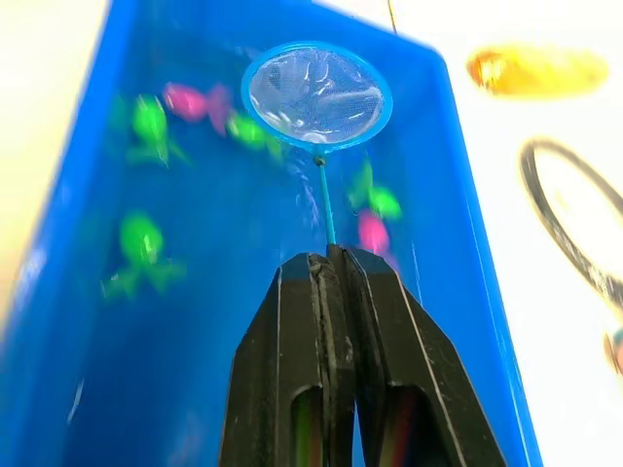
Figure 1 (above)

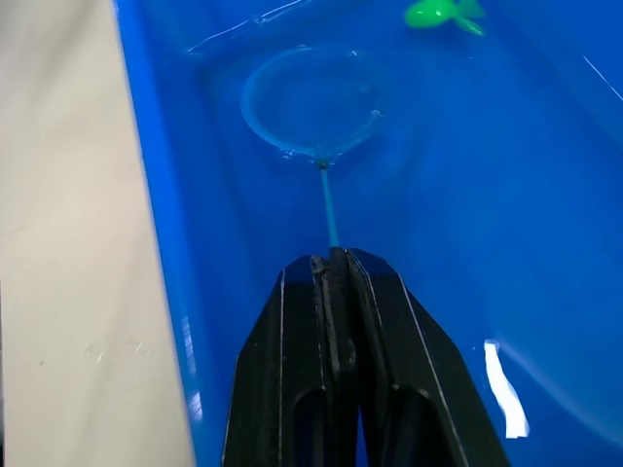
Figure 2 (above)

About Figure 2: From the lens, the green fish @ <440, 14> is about 0.186 meters away.
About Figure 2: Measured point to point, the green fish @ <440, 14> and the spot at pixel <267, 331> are 0.188 meters apart.
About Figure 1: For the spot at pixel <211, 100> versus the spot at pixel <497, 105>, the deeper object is the spot at pixel <497, 105>.
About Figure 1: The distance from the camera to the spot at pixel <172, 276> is 0.168 meters.
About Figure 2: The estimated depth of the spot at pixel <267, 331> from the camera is 0.063 meters.
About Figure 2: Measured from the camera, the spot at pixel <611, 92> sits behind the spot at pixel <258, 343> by 0.101 meters.
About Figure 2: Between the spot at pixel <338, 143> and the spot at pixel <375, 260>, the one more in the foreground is the spot at pixel <375, 260>.
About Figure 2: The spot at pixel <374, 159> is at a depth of 0.168 meters.
